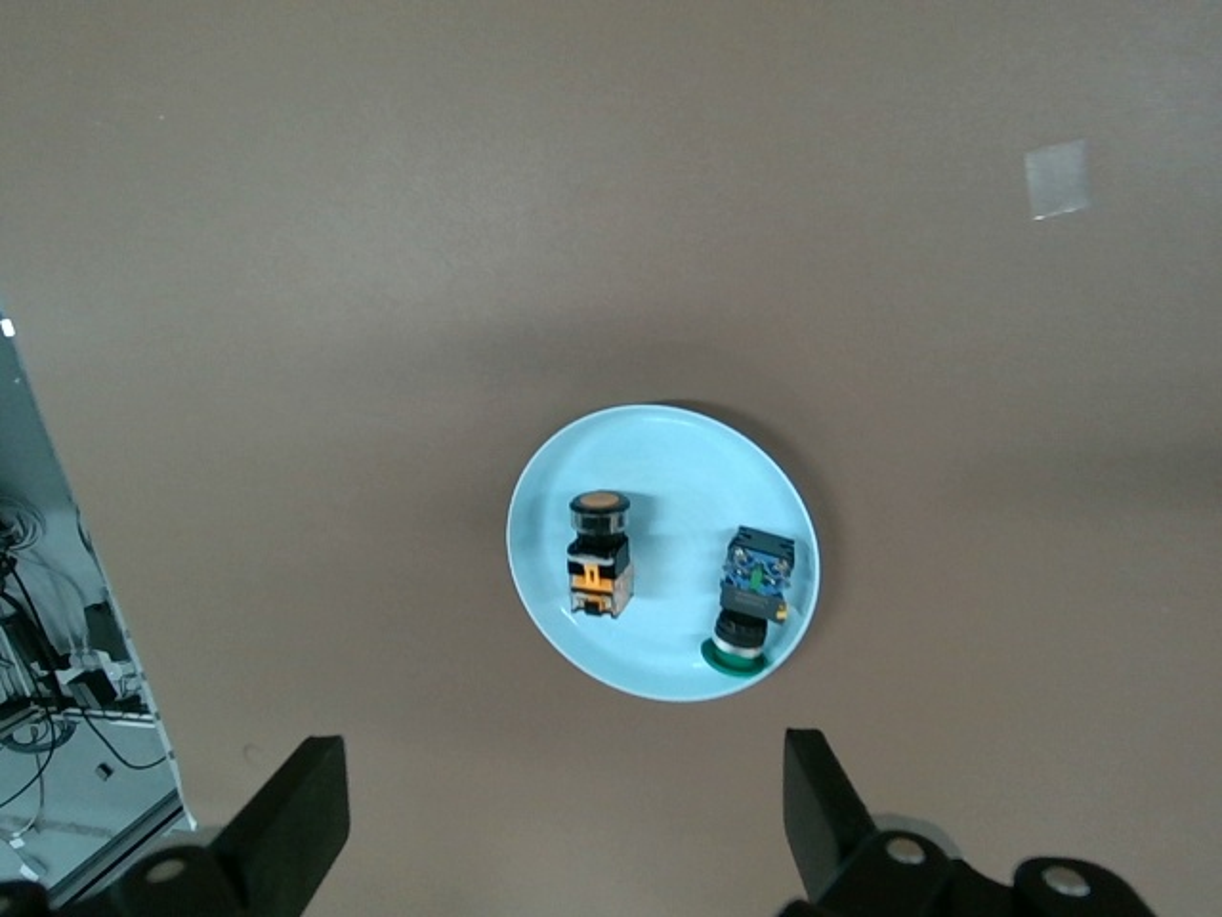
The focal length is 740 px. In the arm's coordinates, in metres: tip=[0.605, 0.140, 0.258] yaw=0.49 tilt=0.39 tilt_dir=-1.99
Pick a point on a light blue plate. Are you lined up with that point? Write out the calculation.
Light blue plate: pixel (697, 478)
Where the gripper would land: (744, 435)
Gap right in the picture ≈ -0.027 m
Gap up in the picture ≈ -0.031 m
Picture right, in the arm's axes = (cos(yaw), sin(yaw)) = (cos(0.49), sin(0.49)) = (0.882, 0.471)
Picture up, in the arm's axes = (-sin(yaw), cos(yaw)) = (-0.471, 0.882)
Move = gap right * picture right + gap up * picture up = -0.027 * (0.882, 0.471) + (-0.031) * (-0.471, 0.882) = (-0.009, -0.040) m
New position = tip + move = (0.605, 0.140) + (-0.009, -0.040) = (0.596, 0.100) m
Length of the move = sqrt((-0.009)^2 + (-0.040)^2) = 0.041 m
Lined up (within 0.02 m)? 0.041 >= 0.02, so no
